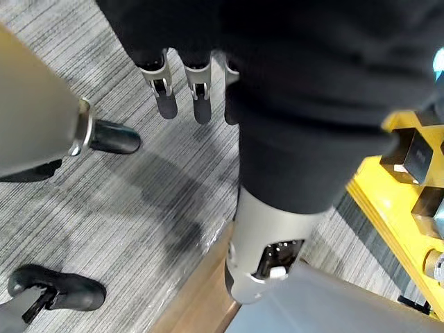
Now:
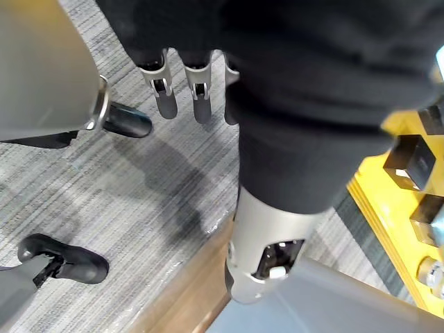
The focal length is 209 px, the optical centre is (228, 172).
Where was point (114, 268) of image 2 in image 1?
[111, 292]
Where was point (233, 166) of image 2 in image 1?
[228, 174]
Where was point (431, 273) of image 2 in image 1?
[438, 266]
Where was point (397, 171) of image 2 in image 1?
[395, 167]
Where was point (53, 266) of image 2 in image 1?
[45, 297]
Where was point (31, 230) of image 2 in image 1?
[21, 261]
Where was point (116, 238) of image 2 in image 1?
[112, 260]
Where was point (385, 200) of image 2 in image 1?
[385, 196]
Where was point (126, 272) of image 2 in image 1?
[125, 295]
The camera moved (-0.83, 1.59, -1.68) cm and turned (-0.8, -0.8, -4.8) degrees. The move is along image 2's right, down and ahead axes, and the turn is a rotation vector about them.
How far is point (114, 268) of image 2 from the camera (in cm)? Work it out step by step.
Match in image 1: (111, 292)
Lens distortion: small
Corrected for the turn = (111, 292) rotated by (0.8, 0.8, 4.8) degrees = (106, 277)
Shift in y = 277 − 268 = 9 px, too small to triangulate
Depth by eye ≈ 55.9 cm
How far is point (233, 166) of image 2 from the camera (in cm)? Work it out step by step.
Match in image 1: (228, 174)
Lens distortion: small
Corrected for the turn = (228, 174) rotated by (0.8, 0.8, 4.8) degrees = (231, 171)
Shift in y = 171 − 166 = 5 px, too small to triangulate
Depth by eye ≈ 65.9 cm
